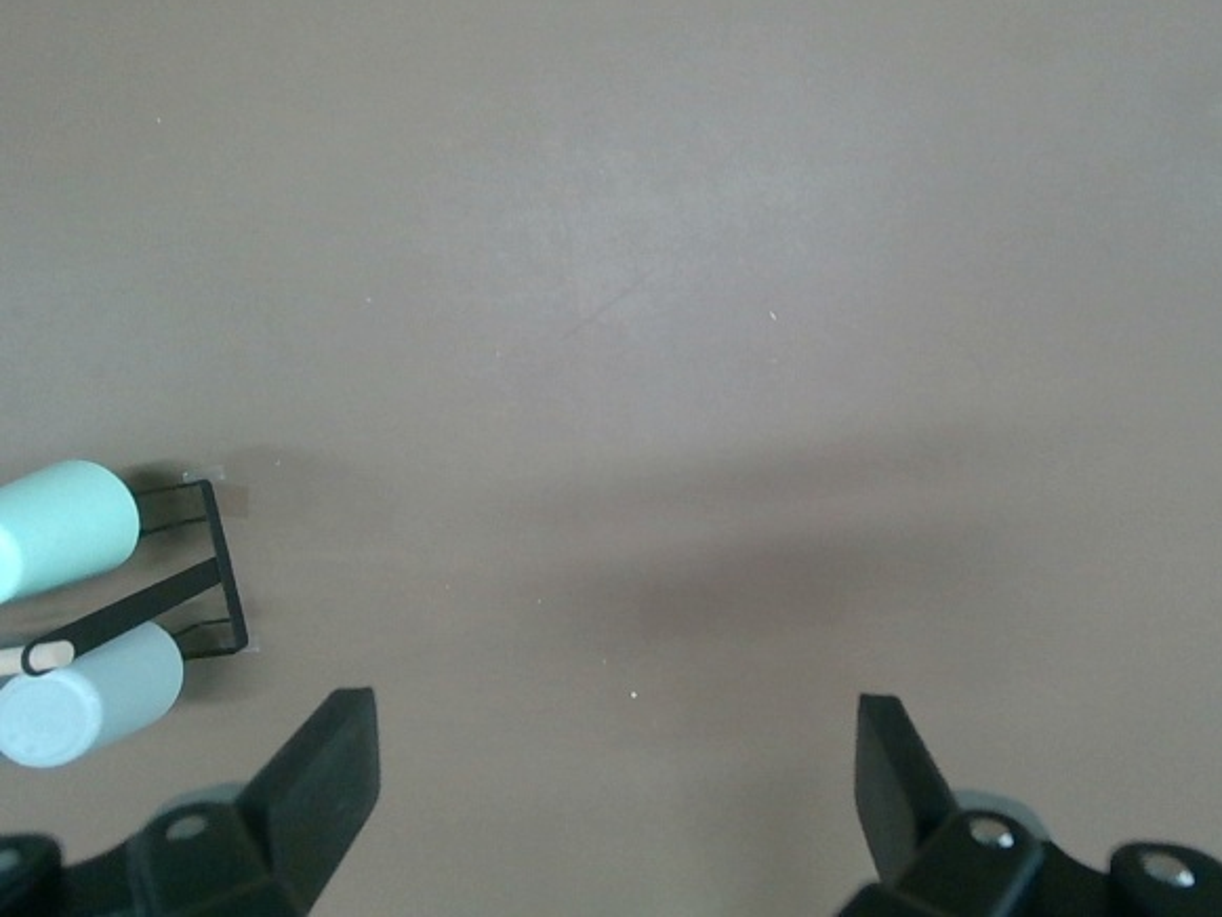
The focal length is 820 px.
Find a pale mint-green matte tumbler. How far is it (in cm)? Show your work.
Pixel: (68, 516)
Opposite edges: (42, 470), (76, 579)
Size in the image = sqrt((76 - 42)^2 + (579 - 470)^2) = 114 px
Actual size ≈ 6.9 cm
Depth = focal length * actual size / size in the image = 820 * 6.9 / 114 = 49.6 cm
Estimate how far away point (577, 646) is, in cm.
60.8
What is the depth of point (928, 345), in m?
0.58
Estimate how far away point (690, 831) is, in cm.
62.2
